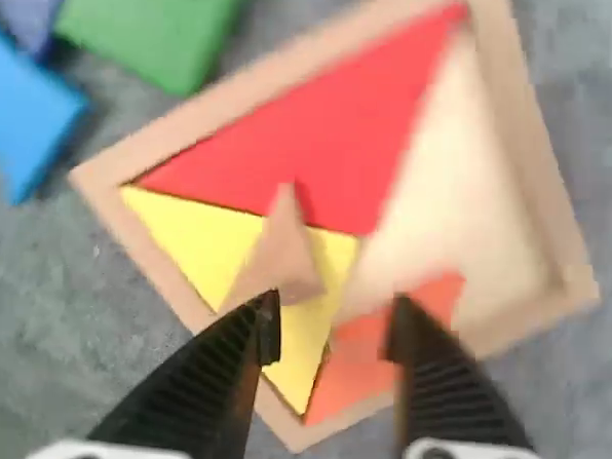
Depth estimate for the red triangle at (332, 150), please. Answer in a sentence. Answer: From the viewpoint of this photo, the red triangle at (332, 150) is 13.1 cm away.
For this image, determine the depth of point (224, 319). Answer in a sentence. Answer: In this image, the depth of point (224, 319) is roughly 11.2 cm.
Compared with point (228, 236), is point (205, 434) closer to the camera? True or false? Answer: True.
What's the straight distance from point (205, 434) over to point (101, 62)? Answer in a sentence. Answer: As the crow flies, point (205, 434) to point (101, 62) is 9.8 cm.
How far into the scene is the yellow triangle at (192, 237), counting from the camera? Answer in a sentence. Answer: The camera is separated from the yellow triangle at (192, 237) by 13.6 cm.
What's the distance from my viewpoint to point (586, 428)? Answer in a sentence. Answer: Point (586, 428) appears at a camera distance of 19.6 cm.
